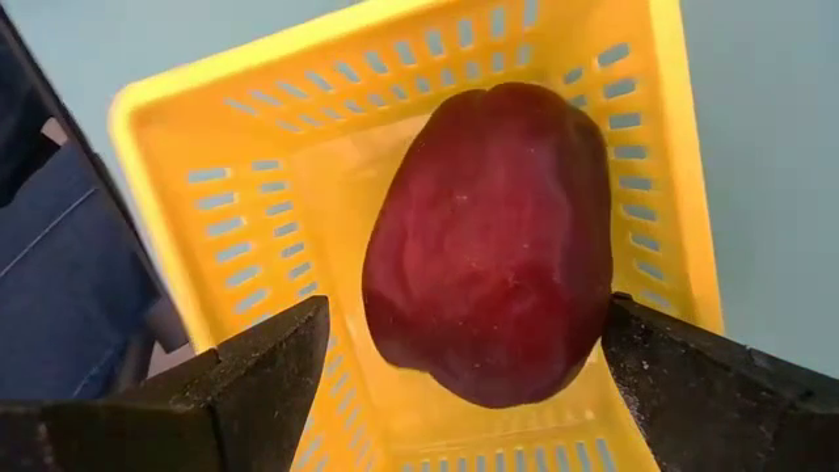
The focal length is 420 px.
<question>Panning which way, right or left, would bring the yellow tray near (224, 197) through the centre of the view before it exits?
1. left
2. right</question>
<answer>1</answer>
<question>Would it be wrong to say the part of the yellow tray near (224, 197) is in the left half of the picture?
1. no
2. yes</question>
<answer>1</answer>
